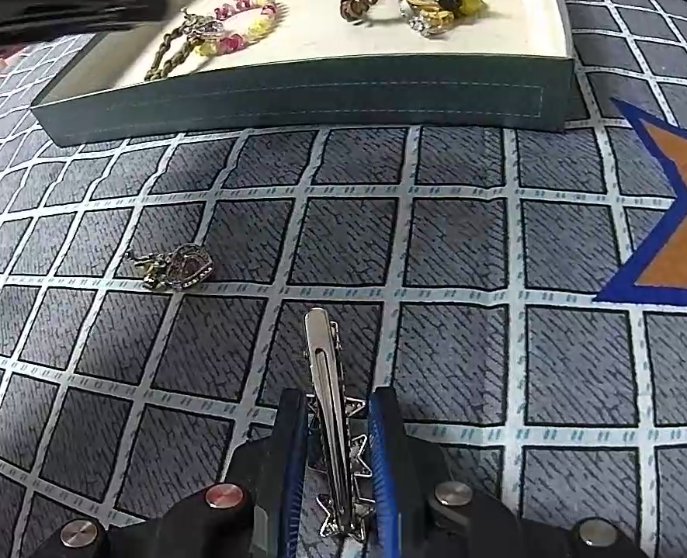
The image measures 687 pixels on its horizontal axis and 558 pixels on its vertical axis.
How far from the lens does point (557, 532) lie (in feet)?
0.23

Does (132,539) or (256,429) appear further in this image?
(256,429)

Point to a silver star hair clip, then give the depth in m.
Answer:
(331, 414), 0.119 m

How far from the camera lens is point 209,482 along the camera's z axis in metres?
0.13

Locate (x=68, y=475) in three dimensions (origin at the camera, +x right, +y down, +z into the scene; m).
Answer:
(-0.095, 0.068, 0.136)

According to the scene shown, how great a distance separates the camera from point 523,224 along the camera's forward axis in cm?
15.3

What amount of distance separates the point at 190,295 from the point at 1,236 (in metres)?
0.16

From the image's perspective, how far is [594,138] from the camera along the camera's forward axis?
16.9 cm

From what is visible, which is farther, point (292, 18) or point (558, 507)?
point (292, 18)

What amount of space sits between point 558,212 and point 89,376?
179 millimetres

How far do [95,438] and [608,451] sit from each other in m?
0.16

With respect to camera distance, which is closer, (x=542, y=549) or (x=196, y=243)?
(x=542, y=549)

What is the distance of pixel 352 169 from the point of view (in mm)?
182

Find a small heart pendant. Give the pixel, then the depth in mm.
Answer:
[175,265], 173 mm

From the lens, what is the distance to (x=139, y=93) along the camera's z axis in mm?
206

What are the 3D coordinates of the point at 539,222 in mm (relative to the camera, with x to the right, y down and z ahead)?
(67, -19, 153)

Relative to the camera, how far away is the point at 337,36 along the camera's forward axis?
0.24 meters

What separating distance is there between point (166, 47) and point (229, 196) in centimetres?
16.1

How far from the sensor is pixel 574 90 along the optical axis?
188mm
